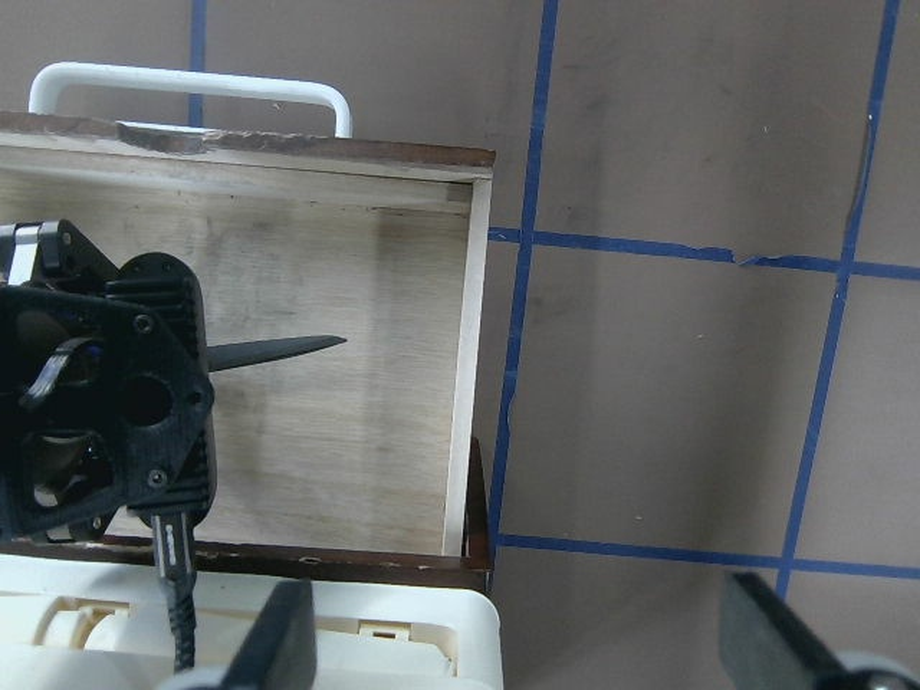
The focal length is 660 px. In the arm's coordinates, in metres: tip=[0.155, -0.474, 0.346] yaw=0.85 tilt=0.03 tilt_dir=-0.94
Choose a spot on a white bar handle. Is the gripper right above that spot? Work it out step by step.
White bar handle: at (59, 75)
Spot straight below the gripper: (483, 366)
Offset right in the image ≈ -0.222 m
Offset up in the image ≈ 0.178 m
Image right, in the arm's axes = (cos(yaw), sin(yaw)) = (cos(0.85), sin(0.85)) = (0.660, 0.751)
Image up, in the arm's axes = (-sin(yaw), cos(yaw)) = (-0.751, 0.660)
Move = offset right × image right + offset up × image up = -0.222 × (0.660, 0.751) + 0.178 × (-0.751, 0.660) = (-0.280, -0.049) m
New position = tip + move = (0.155, -0.474) + (-0.280, -0.049) = (-0.125, -0.523) m
Length of the move = √((-0.280)² + (-0.049)²) = 0.284 m
Lined up (within 0.02 m)? 0.284 ≥ 0.02, so no
